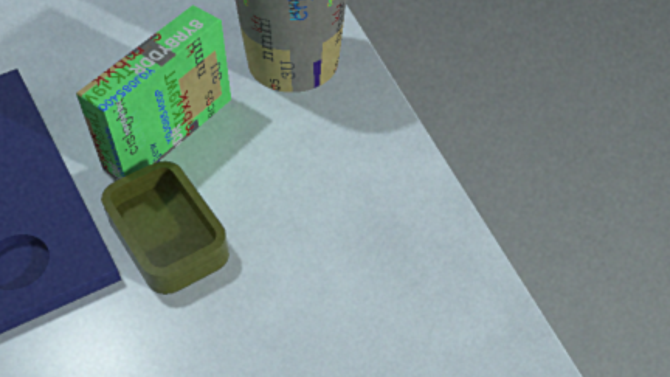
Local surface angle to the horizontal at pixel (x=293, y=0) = 88°
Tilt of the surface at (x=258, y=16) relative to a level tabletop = 87°
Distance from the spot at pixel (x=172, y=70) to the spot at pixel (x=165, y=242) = 3.7 inches
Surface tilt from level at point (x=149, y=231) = 0°
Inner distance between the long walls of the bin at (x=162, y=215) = 1.5 inches
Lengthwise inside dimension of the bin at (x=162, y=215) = 2.4 inches
